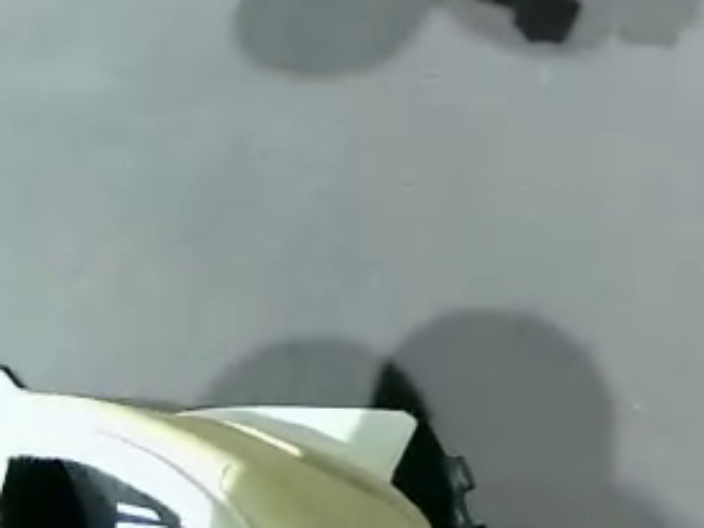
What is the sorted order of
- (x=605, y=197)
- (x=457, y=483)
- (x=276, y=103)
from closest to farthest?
(x=457, y=483)
(x=605, y=197)
(x=276, y=103)

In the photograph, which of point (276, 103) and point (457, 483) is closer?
point (457, 483)

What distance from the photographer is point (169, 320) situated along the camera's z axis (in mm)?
166

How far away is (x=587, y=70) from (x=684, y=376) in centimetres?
11.5

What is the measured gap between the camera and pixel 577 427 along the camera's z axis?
0.463ft

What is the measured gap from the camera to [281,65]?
19.1 centimetres

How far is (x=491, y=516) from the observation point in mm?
136

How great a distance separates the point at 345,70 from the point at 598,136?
0.090 metres

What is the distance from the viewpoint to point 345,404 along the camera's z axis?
0.497 ft

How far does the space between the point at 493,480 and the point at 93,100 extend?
0.207 meters

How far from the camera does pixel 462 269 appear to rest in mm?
159

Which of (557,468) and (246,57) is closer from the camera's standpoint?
(557,468)

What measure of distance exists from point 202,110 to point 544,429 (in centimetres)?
15.9

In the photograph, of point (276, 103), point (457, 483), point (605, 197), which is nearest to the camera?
point (457, 483)

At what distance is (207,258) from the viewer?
0.559 ft

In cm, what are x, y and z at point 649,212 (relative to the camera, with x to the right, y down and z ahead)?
(9.6, -2.1, 15.9)

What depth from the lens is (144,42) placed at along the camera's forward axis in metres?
0.206

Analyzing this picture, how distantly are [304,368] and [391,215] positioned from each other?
2.10 inches

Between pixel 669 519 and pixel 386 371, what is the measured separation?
0.099 metres

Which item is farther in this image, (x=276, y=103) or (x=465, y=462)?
(x=276, y=103)

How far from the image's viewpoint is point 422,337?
15.5 centimetres

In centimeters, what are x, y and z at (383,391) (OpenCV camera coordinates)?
(0.9, 3.6, 15.1)

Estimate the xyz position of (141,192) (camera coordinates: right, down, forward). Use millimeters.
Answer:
(-75, -28, 182)
